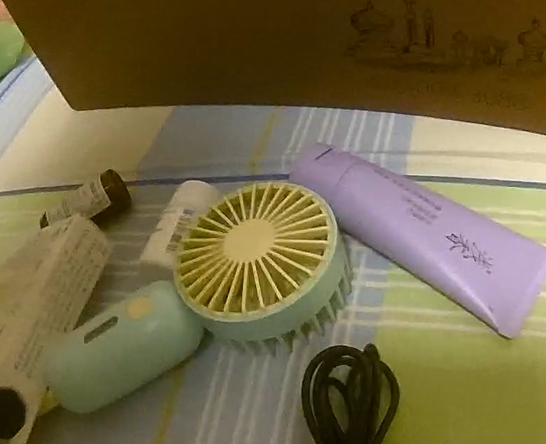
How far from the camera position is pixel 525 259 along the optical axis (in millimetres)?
185

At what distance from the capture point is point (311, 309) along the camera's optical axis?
0.582 ft

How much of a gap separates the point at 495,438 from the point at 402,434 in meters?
0.032

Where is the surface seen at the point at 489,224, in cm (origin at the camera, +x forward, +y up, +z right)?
(19.4, 0.1, 8.4)

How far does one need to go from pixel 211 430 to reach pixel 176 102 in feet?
0.673

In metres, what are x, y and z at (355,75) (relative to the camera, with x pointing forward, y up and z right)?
(0.251, 0.073, 0.038)

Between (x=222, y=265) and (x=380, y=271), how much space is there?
0.063 metres

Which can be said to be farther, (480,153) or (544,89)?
(480,153)

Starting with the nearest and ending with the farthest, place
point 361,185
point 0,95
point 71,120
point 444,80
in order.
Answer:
point 361,185, point 444,80, point 71,120, point 0,95

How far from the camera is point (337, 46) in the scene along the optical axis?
0.240 meters

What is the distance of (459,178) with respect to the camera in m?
0.226

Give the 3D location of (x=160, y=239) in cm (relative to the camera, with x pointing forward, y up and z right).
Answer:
(21.7, -0.6, -4.7)

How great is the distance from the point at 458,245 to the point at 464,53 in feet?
0.294

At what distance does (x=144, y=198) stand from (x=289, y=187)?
0.104 meters

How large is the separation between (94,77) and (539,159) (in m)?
0.265

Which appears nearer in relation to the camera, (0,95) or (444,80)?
(444,80)

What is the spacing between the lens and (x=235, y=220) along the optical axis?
7.97 inches

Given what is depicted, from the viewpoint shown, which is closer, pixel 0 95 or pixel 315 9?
pixel 315 9

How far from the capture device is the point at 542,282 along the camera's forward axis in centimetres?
18.1

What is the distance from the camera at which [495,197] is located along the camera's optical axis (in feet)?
0.704

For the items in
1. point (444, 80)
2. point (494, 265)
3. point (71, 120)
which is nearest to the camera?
point (494, 265)

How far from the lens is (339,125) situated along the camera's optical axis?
0.268m

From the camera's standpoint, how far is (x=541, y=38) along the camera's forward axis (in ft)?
0.620
